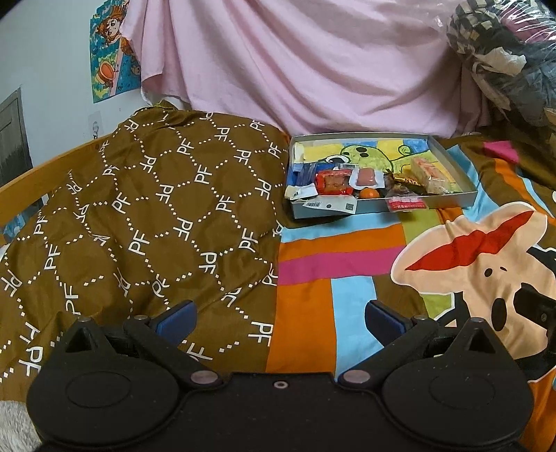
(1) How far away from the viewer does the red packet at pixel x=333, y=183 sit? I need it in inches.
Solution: 16.5in
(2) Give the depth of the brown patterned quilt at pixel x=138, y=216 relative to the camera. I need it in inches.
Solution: 13.2in
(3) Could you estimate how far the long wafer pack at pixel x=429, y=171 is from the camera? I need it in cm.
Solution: 37.3cm
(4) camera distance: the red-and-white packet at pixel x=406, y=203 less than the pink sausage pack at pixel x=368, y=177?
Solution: Yes
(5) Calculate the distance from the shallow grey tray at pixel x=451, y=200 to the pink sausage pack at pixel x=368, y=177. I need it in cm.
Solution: 16.0cm
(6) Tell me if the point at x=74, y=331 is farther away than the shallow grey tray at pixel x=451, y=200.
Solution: No
